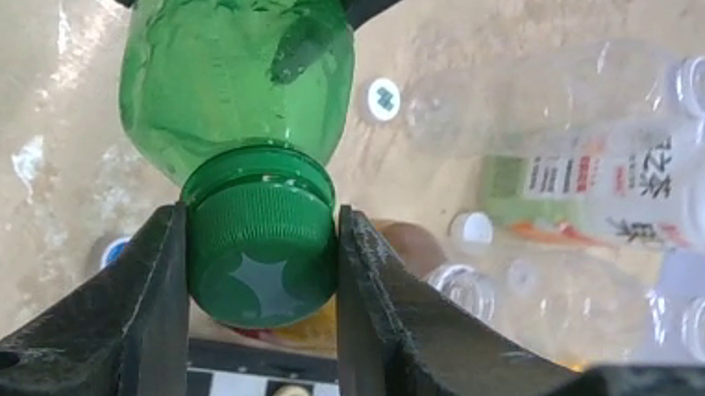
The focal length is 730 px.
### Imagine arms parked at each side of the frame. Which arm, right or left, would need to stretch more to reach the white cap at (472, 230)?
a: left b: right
a

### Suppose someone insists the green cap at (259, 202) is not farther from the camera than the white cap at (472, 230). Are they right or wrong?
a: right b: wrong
a

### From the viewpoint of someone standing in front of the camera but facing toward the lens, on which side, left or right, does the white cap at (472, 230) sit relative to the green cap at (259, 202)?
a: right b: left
b

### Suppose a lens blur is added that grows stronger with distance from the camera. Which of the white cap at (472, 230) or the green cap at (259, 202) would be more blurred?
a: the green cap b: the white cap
b

